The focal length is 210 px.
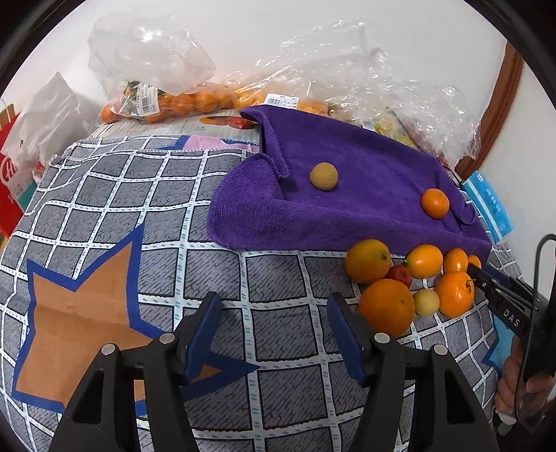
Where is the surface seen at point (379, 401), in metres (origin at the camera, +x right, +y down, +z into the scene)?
(0.030, 0.046, 0.043)

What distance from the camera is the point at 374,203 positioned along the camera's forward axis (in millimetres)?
210

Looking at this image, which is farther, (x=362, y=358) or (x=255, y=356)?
(x=255, y=356)

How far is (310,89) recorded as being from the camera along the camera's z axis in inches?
11.65

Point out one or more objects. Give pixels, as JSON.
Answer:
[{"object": "red paper bag", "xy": [12, 181]}]

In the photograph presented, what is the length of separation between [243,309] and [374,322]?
0.079 metres

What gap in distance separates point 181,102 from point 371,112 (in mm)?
321

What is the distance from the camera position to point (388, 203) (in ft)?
0.716

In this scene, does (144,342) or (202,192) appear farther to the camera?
(202,192)

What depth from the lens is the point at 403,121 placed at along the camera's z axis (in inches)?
11.98

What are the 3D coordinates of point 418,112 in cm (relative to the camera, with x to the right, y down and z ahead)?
(27.1, -24.3, 27.9)

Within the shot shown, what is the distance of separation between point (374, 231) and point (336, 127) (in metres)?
0.199

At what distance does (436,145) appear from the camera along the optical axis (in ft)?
0.993

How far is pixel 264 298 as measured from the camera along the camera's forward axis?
12.8 centimetres

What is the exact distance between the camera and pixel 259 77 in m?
0.278

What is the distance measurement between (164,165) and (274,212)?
5.46 inches

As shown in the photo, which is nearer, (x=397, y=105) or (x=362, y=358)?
(x=362, y=358)

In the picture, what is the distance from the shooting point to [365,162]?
0.881 ft
